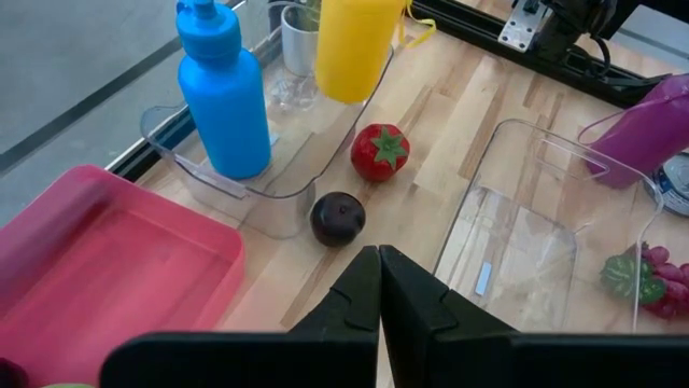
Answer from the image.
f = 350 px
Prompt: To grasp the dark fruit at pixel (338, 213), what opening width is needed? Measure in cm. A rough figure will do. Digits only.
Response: 6

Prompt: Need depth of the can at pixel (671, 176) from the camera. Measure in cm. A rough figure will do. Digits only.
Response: 45

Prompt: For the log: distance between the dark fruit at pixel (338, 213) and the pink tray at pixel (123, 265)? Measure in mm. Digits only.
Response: 221

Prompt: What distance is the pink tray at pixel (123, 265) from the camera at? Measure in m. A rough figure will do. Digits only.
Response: 0.34

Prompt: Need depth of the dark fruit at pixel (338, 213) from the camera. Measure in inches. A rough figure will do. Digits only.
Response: 14

